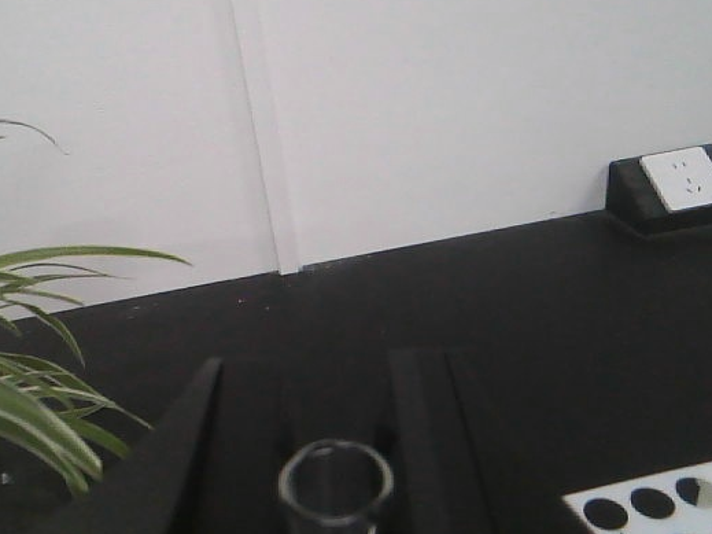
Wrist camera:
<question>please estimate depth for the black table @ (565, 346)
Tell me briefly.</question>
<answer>Measured from the camera, the black table @ (565, 346) is 68.4 centimeters away.</answer>
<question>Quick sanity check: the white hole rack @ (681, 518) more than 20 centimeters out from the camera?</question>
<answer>yes</answer>
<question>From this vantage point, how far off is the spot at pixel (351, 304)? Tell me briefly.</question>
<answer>The distance between the lens and the spot at pixel (351, 304) is 79.0 centimeters.</answer>
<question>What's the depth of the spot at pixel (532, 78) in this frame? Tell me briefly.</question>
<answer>The spot at pixel (532, 78) lies at roughly 82.8 centimeters from the camera.</answer>
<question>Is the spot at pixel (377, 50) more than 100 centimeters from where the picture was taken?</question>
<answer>no</answer>
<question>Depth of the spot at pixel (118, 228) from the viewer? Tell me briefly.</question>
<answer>The distance between the lens and the spot at pixel (118, 228) is 80.9 centimeters.</answer>
